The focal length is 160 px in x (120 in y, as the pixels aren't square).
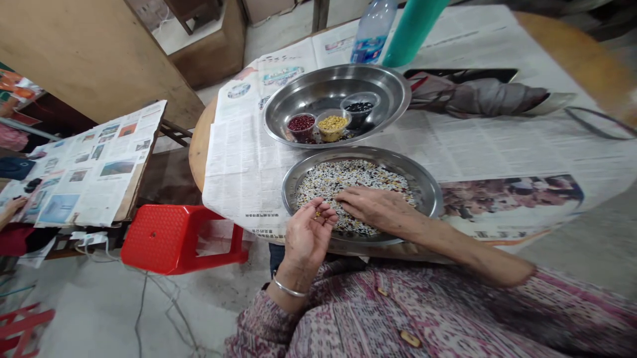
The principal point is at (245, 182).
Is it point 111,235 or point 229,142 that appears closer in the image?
point 229,142

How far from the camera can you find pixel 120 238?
854 millimetres

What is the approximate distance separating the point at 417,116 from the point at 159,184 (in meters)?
1.563

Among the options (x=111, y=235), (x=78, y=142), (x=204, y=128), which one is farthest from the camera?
(x=78, y=142)

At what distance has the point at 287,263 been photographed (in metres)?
0.237

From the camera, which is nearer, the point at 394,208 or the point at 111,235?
the point at 394,208

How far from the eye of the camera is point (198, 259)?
598 millimetres

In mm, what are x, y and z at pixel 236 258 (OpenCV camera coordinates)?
(-46, 493, 777)

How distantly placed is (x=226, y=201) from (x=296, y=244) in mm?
242

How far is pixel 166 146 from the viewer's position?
1587 millimetres

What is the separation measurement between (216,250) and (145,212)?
1.790ft

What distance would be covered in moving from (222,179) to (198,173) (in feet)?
0.335

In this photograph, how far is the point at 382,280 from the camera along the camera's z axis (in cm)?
24.7

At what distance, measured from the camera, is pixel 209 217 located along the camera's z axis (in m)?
0.615

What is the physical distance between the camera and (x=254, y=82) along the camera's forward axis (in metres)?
0.557

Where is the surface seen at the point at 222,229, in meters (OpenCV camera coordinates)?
(-0.149, 0.398, 1.013)

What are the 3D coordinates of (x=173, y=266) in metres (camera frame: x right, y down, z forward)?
(-0.237, 0.366, 0.522)

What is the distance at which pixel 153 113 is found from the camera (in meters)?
0.924

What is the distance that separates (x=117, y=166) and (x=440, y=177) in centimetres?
118.6

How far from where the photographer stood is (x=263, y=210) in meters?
0.385

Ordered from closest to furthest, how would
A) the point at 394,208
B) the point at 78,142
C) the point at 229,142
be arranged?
the point at 394,208 → the point at 229,142 → the point at 78,142

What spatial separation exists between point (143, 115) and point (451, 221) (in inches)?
52.74
